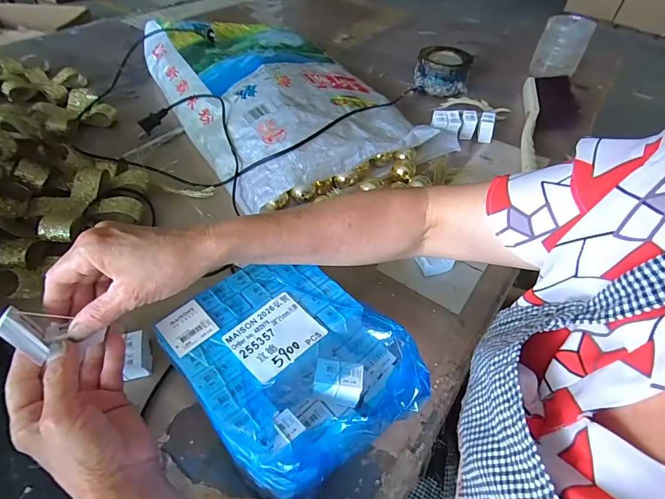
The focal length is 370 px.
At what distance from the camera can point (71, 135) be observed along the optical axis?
0.630 metres

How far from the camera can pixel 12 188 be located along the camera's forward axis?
17.78 inches

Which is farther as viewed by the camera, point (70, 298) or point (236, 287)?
point (236, 287)

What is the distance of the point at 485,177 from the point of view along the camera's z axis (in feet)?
2.055

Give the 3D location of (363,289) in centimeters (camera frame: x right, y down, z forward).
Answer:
(3.7, 4.8, 45.0)

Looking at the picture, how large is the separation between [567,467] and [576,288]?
0.115m

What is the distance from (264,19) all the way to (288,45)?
70.6 cm

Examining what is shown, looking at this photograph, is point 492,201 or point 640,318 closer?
point 640,318

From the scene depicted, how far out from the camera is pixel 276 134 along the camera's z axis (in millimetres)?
525

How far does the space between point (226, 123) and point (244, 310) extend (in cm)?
36.1

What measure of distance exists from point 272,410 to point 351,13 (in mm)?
1496

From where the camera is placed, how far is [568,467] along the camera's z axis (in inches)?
7.42

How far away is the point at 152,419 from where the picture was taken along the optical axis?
0.338 metres

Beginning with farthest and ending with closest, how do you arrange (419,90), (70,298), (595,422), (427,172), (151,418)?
(419,90) > (427,172) > (151,418) > (70,298) > (595,422)

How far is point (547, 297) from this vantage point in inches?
10.51

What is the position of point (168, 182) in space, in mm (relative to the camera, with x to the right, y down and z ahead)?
(-247, -101, 553)

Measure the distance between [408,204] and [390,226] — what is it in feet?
0.086

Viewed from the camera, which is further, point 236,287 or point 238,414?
point 236,287

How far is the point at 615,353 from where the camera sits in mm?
203

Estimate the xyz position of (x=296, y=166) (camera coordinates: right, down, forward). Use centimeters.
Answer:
(-4.8, -11.0, 48.5)

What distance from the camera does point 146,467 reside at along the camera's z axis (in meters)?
0.256

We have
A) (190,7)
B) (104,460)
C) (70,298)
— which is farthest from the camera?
(190,7)
